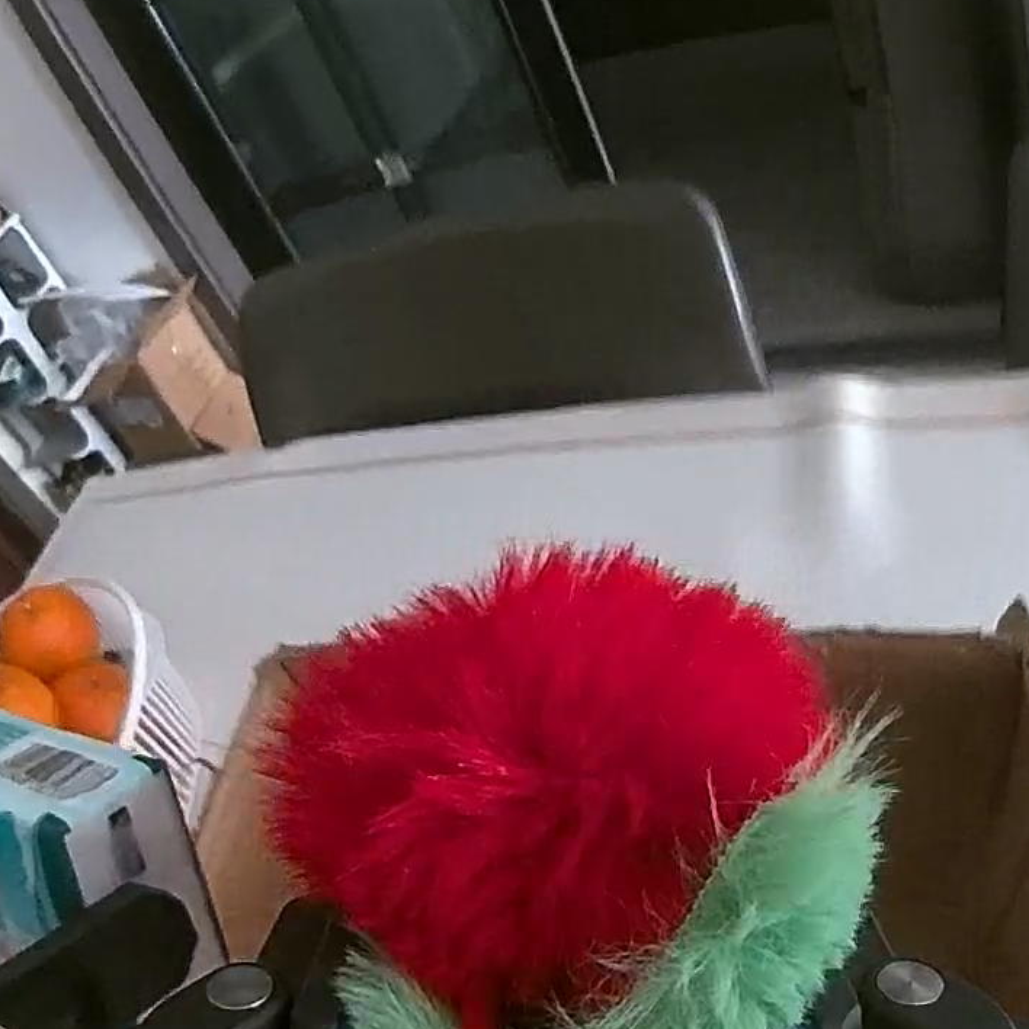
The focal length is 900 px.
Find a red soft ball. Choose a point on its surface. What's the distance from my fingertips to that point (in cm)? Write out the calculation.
Where the fingertips would meet: pixel (576, 831), depth ≈ 12.9 cm
Red soft ball: pixel (510, 773), depth ≈ 8.6 cm
Ahead = object depth − fingertip depth = 8.6 − 12.9 = -4.3 cm
Right of the fingertips ≈ -0.7 cm
Down from the fingertips ≈ -1.8 cm
Straight-line distance = √(ahead² + right² + down²) = √((-4.3)² + (-0.7)² + (-1.8)²) = 4.7 cm
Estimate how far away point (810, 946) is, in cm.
7.3
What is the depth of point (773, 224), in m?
1.85
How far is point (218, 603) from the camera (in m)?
0.55
